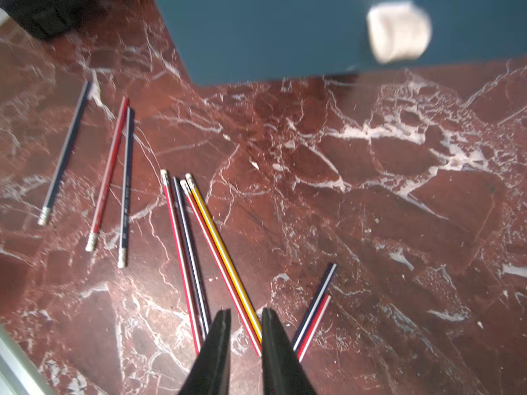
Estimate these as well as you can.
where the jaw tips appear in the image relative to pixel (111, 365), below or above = above
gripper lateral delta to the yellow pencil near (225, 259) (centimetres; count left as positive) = +2.2
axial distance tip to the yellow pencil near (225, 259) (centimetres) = 12.2
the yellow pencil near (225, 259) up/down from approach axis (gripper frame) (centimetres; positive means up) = -7.7
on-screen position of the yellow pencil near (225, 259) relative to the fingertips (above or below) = above
